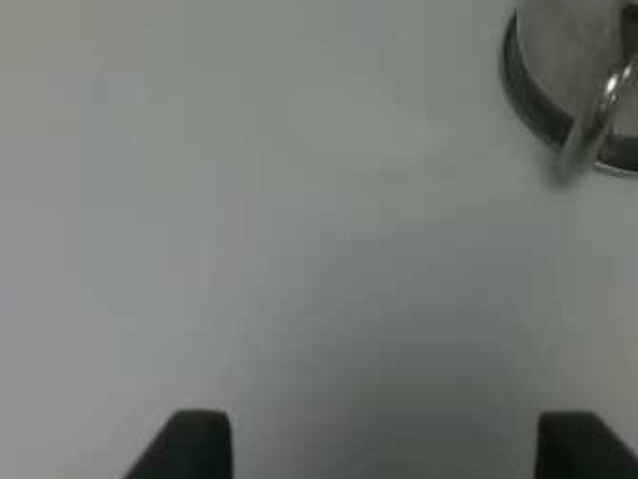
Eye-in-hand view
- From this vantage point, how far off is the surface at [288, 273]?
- About 37.2 cm
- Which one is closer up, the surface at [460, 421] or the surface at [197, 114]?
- The surface at [460, 421]
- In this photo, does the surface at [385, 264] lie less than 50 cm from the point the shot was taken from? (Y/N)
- Y
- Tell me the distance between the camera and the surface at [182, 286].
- About 37.0 cm
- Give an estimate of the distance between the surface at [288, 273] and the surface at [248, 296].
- About 1.5 cm
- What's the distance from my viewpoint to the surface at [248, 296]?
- About 36.8 cm
